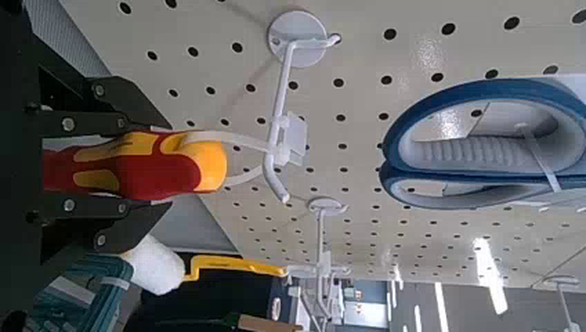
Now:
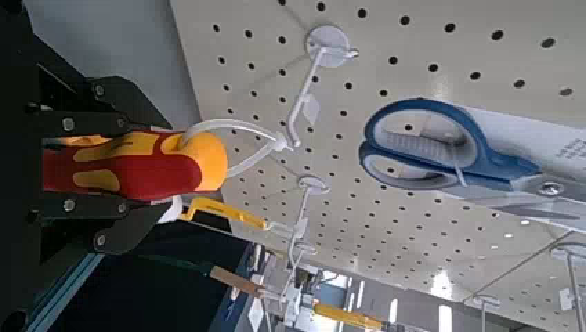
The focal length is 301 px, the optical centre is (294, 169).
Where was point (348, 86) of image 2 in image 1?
[339, 83]
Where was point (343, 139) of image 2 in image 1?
[347, 147]
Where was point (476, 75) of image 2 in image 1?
[513, 22]
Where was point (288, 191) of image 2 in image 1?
[299, 218]
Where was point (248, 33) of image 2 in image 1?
[192, 51]
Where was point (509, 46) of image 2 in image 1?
out of view
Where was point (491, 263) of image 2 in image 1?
[562, 243]
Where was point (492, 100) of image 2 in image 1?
[541, 50]
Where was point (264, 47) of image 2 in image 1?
[218, 63]
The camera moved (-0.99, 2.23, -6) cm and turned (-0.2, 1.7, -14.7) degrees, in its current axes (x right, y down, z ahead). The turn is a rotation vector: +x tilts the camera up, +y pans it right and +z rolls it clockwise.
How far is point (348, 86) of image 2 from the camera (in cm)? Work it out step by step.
Match in image 1: (339, 83)
Lens distortion: small
Without the rotation = (339, 83) rotated by (0.2, -1.7, 14.7) degrees = (350, 95)
Shift in y = 95 - 86 = 9 px, too small to triangulate
Depth by eye ≈ 25.0 cm
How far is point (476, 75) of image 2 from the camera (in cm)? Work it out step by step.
Match in image 1: (513, 22)
Lens distortion: small
Without the rotation = (513, 22) rotated by (0.2, -1.7, 14.7) degrees = (529, 82)
Shift in x = 529 - 476 = 53 px
Pixels from centre = 529 - 294 = 235 px
Depth = (focal length · move right - pixels from centre · move ahead) / shift = (301 · (-0.99) - 235 · (-6)) / 53 = (-297.99 - (-1410)) / 53 = 1112.01 / 53 = 21.0 cm
